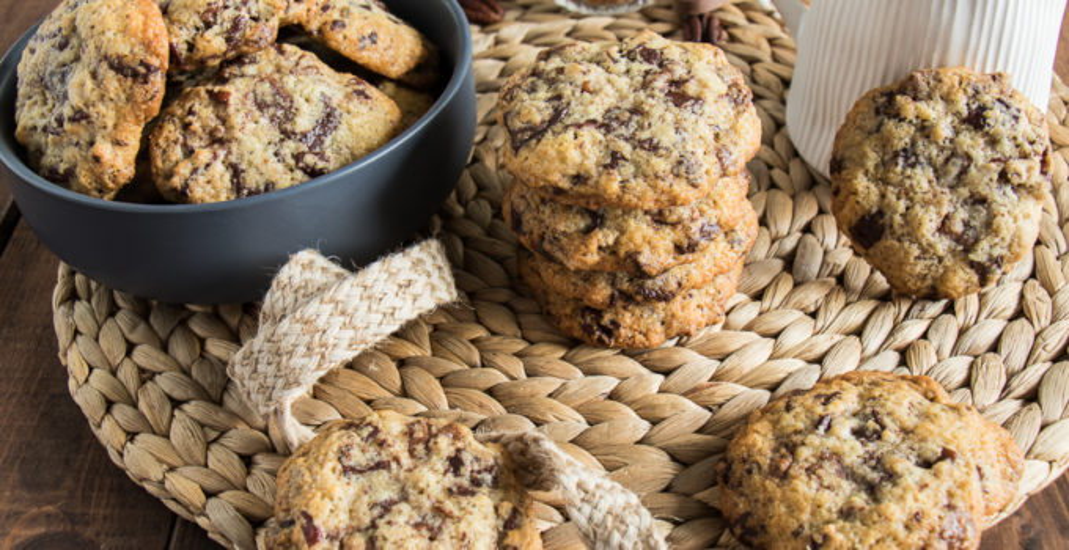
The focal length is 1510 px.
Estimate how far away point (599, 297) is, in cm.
44.3
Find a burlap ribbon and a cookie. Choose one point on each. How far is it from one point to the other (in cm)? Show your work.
Burlap ribbon: at (332, 322), depth ~ 42.6 cm
Cookie: at (629, 123), depth ~ 42.5 cm
Difference in the image plane ~ 10.1 cm
Depth difference = 42.6 - 42.5 = 0.1 cm
Total distance = sqrt(difference in the image plane**2 + depth difference**2) = sqrt(10.1**2 + 0.1**2) = 10.1 cm
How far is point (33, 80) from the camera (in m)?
0.444
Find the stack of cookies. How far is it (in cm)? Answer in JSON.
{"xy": [631, 186], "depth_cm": 41.4}
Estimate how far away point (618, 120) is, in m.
0.426
